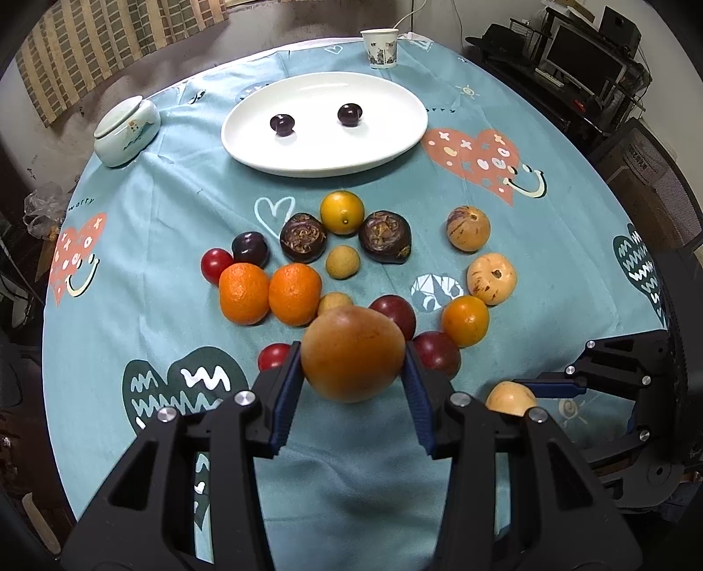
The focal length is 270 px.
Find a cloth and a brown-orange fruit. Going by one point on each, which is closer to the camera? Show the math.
Cloth: at (352, 494), depth ≈ 14.5 cm
Brown-orange fruit: at (352, 349), depth ≈ 9.4 cm
Depths: 9.4 < 14.5
Closer: brown-orange fruit
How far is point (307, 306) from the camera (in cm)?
18.0
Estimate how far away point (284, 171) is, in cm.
22.8
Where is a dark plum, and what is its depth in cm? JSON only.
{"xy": [281, 124], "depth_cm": 27.8}
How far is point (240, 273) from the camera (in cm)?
18.2
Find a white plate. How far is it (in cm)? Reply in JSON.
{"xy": [323, 147], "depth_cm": 28.2}
